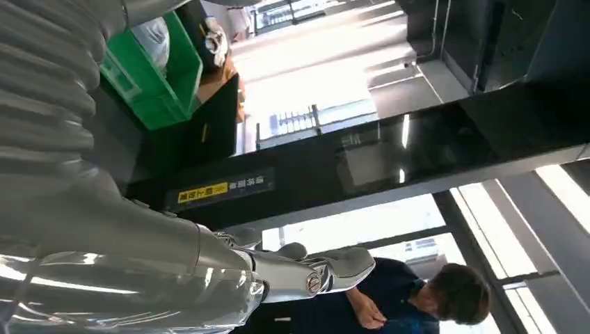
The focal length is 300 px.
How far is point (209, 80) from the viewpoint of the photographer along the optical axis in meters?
1.007

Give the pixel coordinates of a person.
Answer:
(417,300)

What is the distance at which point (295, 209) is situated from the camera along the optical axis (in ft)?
1.368
